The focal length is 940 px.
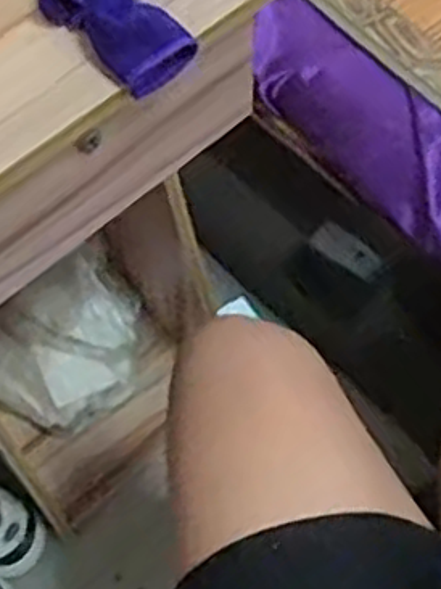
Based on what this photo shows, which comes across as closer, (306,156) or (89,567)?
(306,156)

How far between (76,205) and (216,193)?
2.291ft

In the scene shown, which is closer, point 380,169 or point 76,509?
point 380,169

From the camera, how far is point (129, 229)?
112.8cm

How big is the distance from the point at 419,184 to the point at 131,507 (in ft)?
1.742

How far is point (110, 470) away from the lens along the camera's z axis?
111.8 centimetres

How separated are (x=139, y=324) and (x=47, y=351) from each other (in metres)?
0.122

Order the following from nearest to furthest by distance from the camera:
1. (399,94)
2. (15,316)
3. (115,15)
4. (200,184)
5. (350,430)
(115,15) → (350,430) → (399,94) → (15,316) → (200,184)

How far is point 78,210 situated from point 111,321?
0.501 meters

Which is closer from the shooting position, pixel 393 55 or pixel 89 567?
pixel 393 55

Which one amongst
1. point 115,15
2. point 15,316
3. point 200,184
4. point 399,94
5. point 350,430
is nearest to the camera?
point 115,15

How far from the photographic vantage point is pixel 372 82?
2.837 ft

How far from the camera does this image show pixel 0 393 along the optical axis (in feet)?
3.633

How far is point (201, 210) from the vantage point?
1.311m

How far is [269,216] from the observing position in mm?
1311

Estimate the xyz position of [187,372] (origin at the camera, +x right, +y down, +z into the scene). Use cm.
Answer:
(-2.4, 5.5, 67.0)

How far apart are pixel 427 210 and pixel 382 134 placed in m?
0.082

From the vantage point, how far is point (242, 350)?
0.667 m

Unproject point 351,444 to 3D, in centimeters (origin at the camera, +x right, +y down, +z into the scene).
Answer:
(8.4, 9.7, 62.6)

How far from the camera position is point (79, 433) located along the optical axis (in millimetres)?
1104

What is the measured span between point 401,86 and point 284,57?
0.394 ft

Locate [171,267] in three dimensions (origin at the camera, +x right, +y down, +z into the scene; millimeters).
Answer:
(-59, -32, 1126)

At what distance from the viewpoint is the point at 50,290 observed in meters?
1.074
